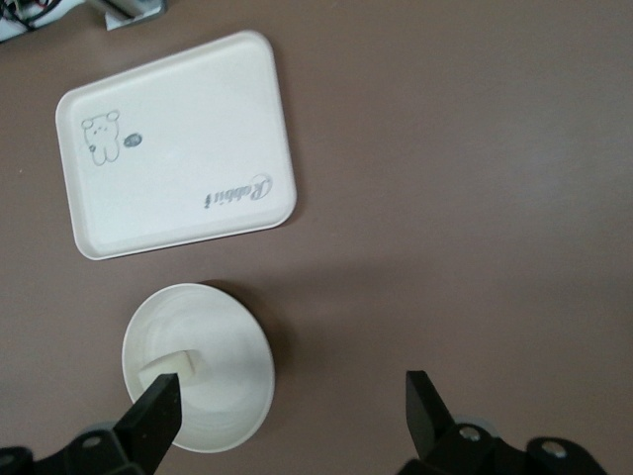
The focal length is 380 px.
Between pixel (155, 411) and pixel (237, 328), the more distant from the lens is pixel (237, 328).
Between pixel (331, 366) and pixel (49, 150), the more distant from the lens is pixel (49, 150).
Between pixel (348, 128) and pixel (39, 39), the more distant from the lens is pixel (39, 39).
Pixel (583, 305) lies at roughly 354 millimetres from the camera.
